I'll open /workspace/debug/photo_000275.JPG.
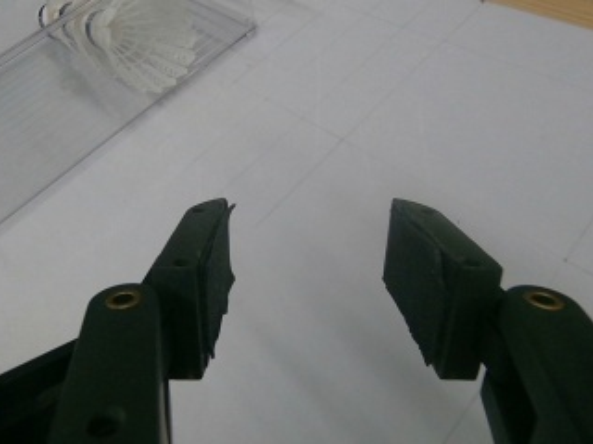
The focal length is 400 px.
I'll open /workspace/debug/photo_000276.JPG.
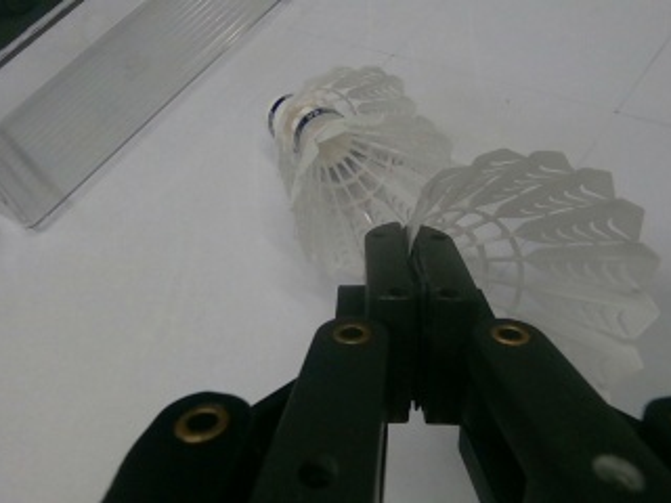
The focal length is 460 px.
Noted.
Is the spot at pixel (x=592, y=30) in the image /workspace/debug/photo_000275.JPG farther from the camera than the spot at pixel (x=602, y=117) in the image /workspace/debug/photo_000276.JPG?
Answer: Yes.
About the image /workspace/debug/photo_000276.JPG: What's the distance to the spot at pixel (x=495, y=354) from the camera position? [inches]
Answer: 2.6 inches.
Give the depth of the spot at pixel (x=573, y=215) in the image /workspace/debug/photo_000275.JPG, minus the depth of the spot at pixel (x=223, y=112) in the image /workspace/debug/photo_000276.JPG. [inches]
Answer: -3.5 inches.
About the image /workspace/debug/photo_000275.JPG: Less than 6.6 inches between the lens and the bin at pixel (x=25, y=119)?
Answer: No.
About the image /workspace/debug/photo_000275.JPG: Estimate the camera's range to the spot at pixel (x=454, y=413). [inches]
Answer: 6.0 inches.
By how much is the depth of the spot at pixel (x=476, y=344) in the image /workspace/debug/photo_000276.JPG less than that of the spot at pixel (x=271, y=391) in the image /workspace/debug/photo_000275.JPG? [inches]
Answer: 3.7 inches.
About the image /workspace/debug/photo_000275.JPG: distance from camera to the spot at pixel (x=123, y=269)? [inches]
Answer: 8.0 inches.
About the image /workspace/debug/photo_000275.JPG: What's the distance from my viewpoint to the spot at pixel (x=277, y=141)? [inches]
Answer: 9.2 inches.
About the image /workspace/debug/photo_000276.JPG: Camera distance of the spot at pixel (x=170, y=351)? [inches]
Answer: 7.8 inches.
